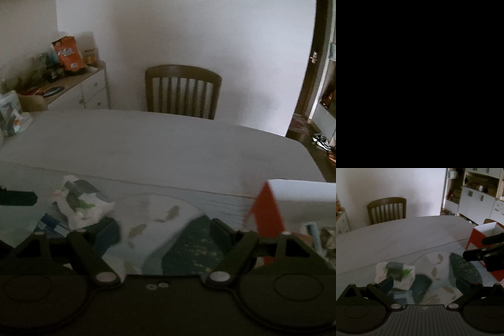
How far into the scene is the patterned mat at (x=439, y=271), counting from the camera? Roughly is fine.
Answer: Maybe 30 cm.
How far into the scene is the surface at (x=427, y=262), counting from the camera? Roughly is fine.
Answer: Maybe 33 cm.
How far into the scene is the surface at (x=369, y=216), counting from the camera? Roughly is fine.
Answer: Maybe 95 cm.
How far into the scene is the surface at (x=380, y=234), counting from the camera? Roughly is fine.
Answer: Maybe 44 cm.
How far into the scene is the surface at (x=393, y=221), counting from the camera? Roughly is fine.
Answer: Maybe 54 cm.
